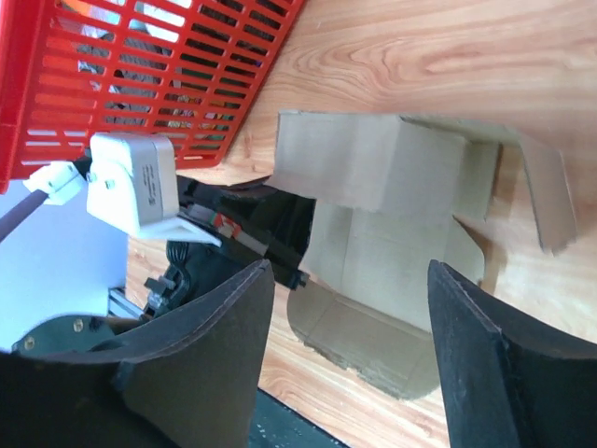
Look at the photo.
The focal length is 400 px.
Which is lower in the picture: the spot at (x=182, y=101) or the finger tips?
the finger tips

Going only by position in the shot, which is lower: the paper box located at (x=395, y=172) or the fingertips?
the fingertips

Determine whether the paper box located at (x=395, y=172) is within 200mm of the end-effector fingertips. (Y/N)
Y

